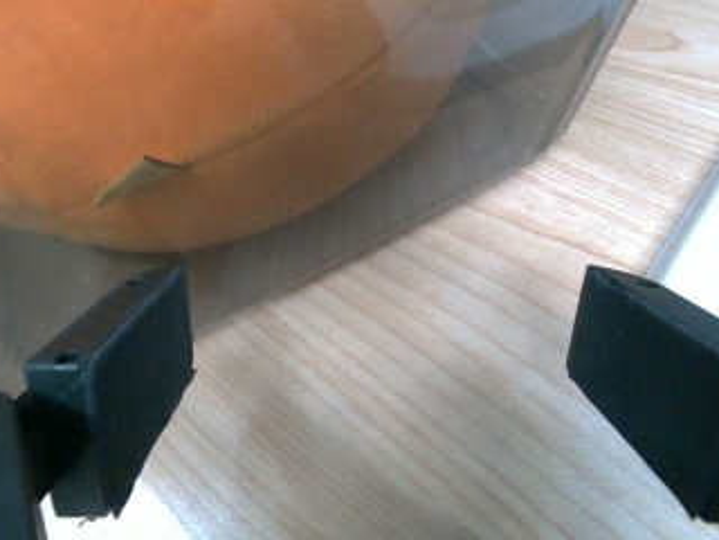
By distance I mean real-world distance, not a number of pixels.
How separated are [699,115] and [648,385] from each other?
0.400ft

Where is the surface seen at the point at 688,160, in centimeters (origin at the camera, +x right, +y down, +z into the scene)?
(9.8, -3.2, 15.0)

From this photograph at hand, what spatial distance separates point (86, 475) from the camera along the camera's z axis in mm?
62

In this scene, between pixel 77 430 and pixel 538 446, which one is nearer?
pixel 77 430

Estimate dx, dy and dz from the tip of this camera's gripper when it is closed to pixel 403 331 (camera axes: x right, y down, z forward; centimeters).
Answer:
(0.9, 1.0, 1.5)

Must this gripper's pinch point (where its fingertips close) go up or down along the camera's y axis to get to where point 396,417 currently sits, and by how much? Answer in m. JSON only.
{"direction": "down", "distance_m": 0.029}

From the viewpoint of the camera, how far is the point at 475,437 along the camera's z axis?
114mm

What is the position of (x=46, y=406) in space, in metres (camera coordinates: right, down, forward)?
(-0.040, 0.017, 0.060)

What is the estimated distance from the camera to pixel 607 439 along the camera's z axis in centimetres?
11.2

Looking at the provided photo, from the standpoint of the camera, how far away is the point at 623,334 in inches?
3.21

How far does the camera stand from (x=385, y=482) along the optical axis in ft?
0.362

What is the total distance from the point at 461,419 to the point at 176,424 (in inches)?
2.75

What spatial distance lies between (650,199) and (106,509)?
151mm

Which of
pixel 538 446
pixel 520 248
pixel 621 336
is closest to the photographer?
pixel 621 336

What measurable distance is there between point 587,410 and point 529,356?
0.056 feet

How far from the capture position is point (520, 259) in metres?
0.137

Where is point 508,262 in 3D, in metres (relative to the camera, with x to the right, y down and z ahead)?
(0.041, -0.002, 0.137)

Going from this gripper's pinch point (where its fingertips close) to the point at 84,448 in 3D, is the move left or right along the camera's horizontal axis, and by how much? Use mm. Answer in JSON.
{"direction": "left", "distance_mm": 38}

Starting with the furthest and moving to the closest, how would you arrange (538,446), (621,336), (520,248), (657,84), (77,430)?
(657,84) > (520,248) > (538,446) > (621,336) > (77,430)

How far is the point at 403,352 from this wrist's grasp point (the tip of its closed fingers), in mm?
21

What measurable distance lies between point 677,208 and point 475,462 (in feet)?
0.305

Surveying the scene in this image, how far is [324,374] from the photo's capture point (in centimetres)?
12.4

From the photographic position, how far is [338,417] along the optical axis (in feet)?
0.387

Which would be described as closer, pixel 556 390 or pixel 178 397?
pixel 178 397

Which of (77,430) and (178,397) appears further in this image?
(178,397)

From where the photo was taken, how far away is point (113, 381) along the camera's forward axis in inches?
2.54
